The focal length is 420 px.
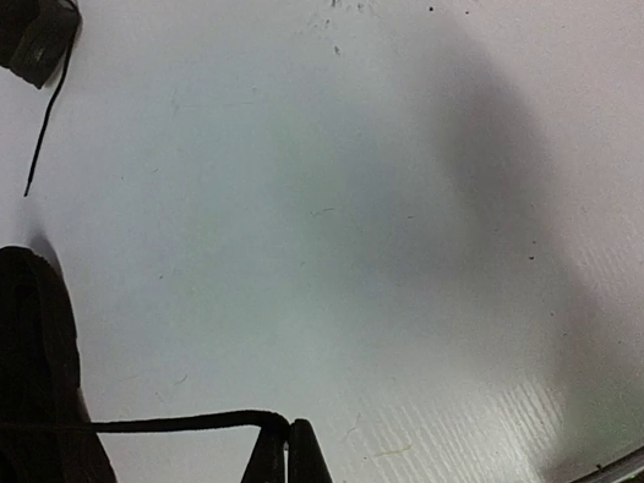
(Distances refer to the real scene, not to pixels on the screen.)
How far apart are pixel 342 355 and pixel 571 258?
0.129 metres

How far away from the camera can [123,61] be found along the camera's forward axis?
0.317 m

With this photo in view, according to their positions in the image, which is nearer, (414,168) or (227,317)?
(414,168)

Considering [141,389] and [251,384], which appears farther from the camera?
[141,389]

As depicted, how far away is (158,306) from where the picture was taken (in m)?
0.288

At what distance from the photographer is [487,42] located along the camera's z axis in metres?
0.192

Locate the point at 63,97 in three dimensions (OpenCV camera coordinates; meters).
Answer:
(-0.266, -0.148, 0.361)

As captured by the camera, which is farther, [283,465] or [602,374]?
[602,374]

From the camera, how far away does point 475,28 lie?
195 mm

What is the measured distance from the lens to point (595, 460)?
165mm

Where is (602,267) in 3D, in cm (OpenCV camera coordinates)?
(13.3, 1.3, 17.0)

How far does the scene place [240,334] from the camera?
256mm

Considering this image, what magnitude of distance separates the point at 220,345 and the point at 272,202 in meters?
0.099

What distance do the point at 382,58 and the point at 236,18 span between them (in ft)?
0.382

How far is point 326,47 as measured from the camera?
23.2cm

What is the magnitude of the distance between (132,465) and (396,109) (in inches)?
13.61

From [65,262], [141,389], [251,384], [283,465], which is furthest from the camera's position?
[65,262]

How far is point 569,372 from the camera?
0.175 metres

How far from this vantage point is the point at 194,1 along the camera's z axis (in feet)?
0.922

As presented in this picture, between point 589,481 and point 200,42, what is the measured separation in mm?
369

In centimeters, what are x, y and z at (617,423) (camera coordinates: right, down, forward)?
(14.8, 9.1, 16.2)

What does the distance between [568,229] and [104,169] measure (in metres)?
0.337

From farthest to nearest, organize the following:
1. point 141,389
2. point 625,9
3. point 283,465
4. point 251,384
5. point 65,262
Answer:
point 65,262, point 141,389, point 251,384, point 625,9, point 283,465
